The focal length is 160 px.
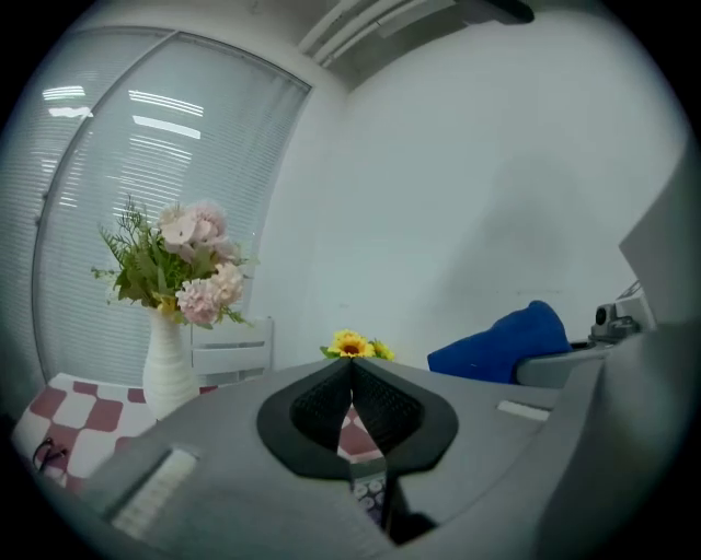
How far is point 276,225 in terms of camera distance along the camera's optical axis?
710 millimetres

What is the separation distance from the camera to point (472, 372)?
112mm

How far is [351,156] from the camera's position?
28.48 inches

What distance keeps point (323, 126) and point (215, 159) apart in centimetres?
67.7

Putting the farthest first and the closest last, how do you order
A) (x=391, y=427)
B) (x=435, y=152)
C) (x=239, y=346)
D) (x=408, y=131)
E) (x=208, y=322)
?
(x=239, y=346) > (x=408, y=131) > (x=435, y=152) > (x=208, y=322) > (x=391, y=427)

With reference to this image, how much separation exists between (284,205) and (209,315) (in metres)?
0.738

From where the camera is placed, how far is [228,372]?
548mm

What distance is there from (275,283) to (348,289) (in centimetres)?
35.9

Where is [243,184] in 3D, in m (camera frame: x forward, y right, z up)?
(0.602, -0.472, 0.418)

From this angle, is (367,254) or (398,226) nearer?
(398,226)

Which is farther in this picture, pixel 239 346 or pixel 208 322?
pixel 239 346

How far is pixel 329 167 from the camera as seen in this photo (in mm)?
856

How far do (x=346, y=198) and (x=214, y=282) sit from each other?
67.8 centimetres

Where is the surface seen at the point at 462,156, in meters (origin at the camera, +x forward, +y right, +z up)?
(0.353, 0.321, 0.346)

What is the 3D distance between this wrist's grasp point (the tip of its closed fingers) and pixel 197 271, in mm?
175

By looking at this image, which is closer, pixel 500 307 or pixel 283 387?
pixel 283 387

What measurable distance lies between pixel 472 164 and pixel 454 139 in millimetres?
128

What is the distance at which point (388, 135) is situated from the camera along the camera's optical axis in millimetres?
566

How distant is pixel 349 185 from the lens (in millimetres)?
692

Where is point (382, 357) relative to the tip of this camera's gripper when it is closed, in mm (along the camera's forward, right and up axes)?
(252, 69, -133)

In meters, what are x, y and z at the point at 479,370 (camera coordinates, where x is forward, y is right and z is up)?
(0.110, 0.111, -0.080)

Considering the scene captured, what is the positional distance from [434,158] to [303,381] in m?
0.620

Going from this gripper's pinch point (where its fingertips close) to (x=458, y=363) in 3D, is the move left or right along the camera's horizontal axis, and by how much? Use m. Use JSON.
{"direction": "right", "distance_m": 0.089}

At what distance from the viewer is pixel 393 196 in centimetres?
51.4

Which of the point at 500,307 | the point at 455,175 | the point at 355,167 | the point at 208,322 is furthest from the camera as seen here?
the point at 355,167

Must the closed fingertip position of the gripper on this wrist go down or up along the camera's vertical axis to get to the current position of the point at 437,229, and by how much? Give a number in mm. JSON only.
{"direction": "up", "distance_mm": 183}

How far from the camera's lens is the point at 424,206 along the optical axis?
433 millimetres
